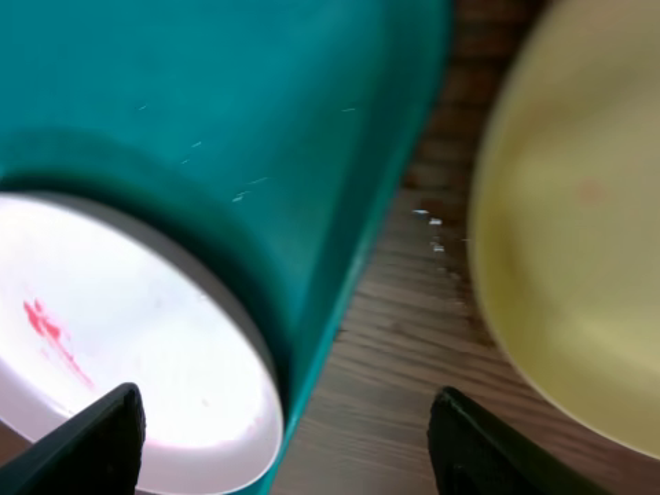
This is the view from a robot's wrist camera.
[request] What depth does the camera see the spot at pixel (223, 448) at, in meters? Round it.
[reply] 0.23 meters
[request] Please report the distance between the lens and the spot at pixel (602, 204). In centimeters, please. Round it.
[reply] 13 centimeters
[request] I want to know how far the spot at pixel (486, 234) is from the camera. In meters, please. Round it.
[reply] 0.13 meters
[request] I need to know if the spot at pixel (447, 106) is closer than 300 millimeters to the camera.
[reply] yes
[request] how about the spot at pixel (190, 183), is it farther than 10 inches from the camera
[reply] no
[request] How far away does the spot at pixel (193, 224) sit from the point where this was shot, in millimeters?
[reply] 162 millimeters
